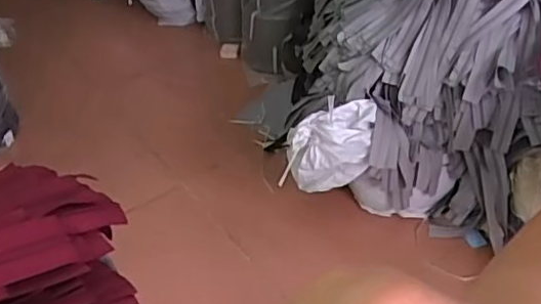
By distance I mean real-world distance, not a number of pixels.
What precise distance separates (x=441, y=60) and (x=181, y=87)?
0.783m

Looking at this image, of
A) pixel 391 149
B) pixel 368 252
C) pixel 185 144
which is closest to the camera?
pixel 391 149

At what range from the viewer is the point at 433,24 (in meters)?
1.296

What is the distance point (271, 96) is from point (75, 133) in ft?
1.925

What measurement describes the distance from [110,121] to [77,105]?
0.111 metres

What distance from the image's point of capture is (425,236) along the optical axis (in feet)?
4.500

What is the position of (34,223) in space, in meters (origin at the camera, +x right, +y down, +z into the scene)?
(-0.171, 0.052, 0.422)

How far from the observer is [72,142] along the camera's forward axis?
67.43 inches

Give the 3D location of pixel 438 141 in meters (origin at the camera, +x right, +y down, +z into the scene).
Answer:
(0.361, -0.023, 1.302)

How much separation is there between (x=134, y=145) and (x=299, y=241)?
578 millimetres

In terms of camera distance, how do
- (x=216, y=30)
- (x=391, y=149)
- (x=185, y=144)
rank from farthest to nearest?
(x=216, y=30) → (x=185, y=144) → (x=391, y=149)

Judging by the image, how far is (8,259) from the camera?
39.8 cm

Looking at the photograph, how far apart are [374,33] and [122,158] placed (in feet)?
2.662

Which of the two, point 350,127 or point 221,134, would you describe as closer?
point 350,127

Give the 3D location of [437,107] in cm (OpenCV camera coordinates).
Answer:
(36.2, -9.7, 131.0)

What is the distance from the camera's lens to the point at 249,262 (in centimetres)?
134.6

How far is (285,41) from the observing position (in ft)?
5.662

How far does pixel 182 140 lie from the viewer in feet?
5.477

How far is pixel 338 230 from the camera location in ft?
4.588

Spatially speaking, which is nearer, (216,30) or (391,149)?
(391,149)

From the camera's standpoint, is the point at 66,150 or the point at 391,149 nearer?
the point at 391,149

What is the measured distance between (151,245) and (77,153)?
507 mm

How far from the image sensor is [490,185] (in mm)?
1296
